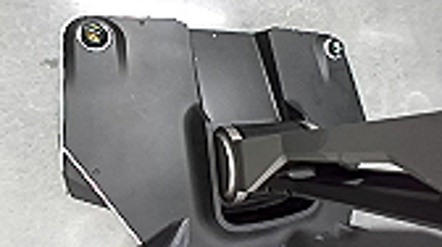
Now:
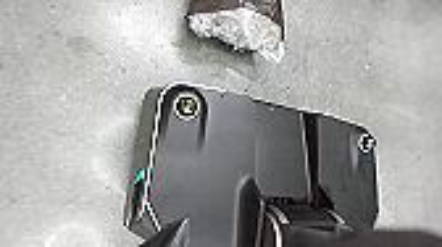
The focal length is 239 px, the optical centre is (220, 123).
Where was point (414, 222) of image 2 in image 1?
hidden
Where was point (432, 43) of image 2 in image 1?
out of view
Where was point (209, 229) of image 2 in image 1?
[152, 168]
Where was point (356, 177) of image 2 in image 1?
[330, 88]
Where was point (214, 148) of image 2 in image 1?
[142, 79]
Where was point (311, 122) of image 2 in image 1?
[264, 40]
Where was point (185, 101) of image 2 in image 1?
[90, 30]
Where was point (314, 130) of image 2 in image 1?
[269, 47]
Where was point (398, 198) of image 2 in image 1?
hidden
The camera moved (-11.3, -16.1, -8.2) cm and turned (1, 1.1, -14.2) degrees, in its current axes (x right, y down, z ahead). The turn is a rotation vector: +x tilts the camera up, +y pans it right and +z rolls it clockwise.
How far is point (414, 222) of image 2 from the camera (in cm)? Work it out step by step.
Match in image 1: hidden, so can't triangulate
Estimated depth ≈ 126.4 cm
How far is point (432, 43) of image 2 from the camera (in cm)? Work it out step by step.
Match in image 1: out of view, so can't triangulate
Estimated depth ≈ 143.3 cm
